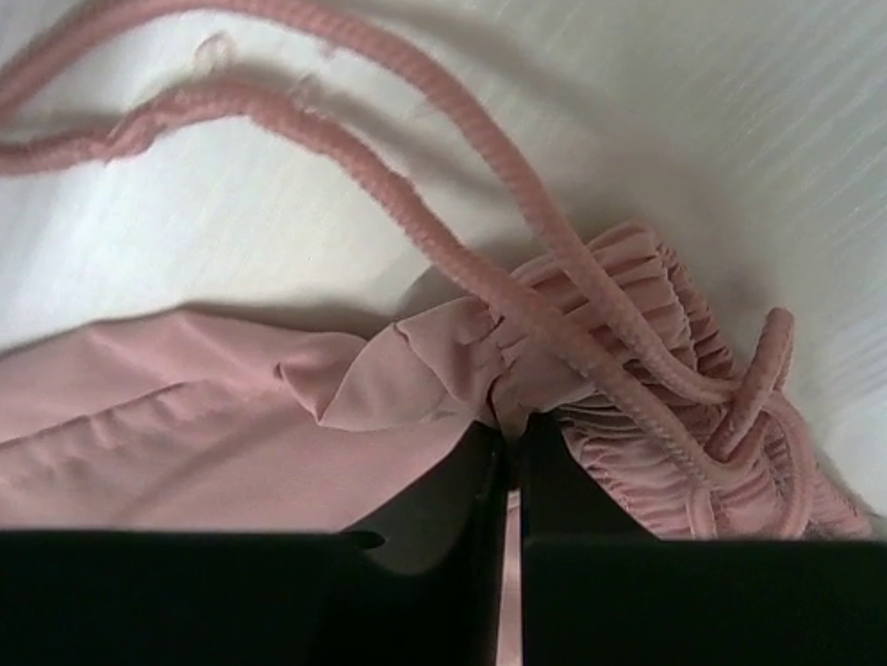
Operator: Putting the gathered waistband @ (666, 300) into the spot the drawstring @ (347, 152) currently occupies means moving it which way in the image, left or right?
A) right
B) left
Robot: B) left
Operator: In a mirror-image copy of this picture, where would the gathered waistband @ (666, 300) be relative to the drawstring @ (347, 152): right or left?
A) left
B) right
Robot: A) left
